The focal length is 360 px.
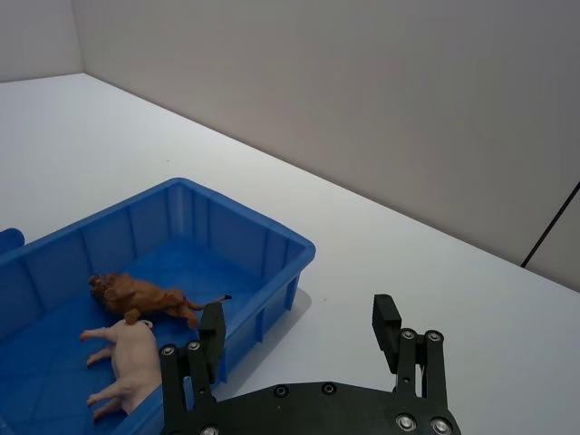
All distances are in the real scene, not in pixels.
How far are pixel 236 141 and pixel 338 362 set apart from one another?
0.447m

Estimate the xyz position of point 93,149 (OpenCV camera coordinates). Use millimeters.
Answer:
(-305, -108, 555)

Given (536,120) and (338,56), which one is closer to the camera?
(536,120)

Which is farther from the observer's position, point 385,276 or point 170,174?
point 170,174

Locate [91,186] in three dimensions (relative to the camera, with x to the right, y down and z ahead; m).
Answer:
(-0.263, -0.043, 0.476)

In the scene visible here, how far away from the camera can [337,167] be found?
559mm

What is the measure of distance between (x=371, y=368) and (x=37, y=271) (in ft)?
0.940

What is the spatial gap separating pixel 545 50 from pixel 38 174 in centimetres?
62.3

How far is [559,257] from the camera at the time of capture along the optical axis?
43.0cm

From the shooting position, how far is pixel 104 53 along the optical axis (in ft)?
2.517

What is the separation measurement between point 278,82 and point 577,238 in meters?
0.446

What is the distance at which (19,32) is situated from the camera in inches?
27.37

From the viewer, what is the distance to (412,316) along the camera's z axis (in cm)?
36.1

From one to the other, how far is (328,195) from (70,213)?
1.122ft

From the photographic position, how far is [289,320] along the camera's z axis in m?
0.338

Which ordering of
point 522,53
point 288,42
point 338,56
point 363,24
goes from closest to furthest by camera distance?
point 522,53 → point 363,24 → point 338,56 → point 288,42

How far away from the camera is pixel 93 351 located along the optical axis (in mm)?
284

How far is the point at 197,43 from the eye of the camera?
611 millimetres

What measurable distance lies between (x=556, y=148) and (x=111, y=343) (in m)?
0.478

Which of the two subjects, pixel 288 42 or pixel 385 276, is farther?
pixel 288 42

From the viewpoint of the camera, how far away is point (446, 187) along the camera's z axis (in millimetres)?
475

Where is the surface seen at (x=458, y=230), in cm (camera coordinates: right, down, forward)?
(23.4, 1.7, 49.0)

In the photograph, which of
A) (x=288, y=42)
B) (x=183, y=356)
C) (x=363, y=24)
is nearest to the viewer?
(x=183, y=356)
